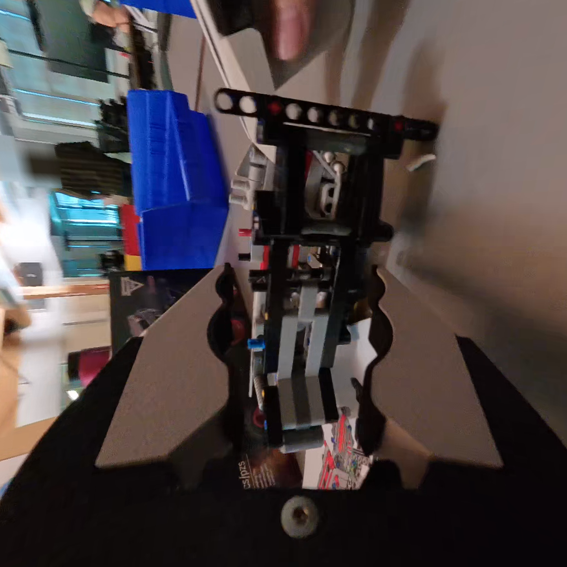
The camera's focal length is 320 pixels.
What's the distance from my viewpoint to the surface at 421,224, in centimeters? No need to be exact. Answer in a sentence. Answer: Looking through the camera, the surface at 421,224 is about 14 centimeters away.
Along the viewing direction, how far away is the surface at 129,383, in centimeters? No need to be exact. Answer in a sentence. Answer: The distance between the lens and the surface at 129,383 is 8 centimeters.
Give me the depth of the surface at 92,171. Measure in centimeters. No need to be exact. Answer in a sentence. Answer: The camera sees the surface at 92,171 at a depth of 393 centimeters.
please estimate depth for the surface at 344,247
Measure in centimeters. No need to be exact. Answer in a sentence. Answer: The distance from the camera to the surface at 344,247 is 14 centimeters.
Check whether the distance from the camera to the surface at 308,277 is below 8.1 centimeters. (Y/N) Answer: N.
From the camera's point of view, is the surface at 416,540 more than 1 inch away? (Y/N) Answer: Y.
